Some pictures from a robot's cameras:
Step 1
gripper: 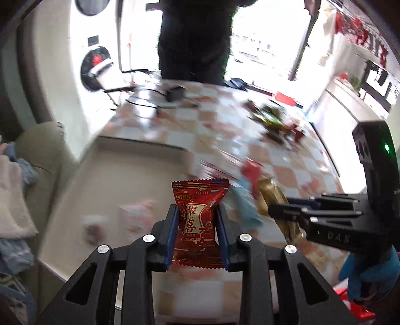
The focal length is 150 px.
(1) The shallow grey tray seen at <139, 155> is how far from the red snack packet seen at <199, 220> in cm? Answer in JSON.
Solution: {"estimate_cm": 24.7}
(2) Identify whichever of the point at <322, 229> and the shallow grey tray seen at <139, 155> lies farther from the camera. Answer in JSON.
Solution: {"estimate": "shallow grey tray seen at <139, 155>"}
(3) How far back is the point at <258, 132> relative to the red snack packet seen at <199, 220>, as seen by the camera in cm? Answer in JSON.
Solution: {"estimate_cm": 31.7}
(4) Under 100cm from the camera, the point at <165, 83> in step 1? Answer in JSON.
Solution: {"estimate": true}
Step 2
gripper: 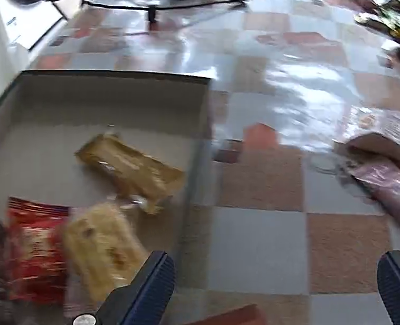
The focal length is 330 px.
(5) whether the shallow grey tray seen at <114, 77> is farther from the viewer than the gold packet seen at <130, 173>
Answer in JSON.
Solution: {"estimate": true}
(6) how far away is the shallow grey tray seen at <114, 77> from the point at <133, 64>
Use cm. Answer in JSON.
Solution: {"estimate_cm": 7.0}
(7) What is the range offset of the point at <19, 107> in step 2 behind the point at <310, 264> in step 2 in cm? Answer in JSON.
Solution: {"estimate_cm": 9.9}
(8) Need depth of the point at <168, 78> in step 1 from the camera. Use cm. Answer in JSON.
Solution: {"estimate_cm": 70.9}
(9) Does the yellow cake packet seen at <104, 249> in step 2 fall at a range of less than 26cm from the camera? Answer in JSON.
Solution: {"estimate": true}
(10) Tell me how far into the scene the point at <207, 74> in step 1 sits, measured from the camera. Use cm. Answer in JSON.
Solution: {"estimate_cm": 68.2}
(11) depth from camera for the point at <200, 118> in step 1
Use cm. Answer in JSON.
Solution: {"estimate_cm": 42.7}
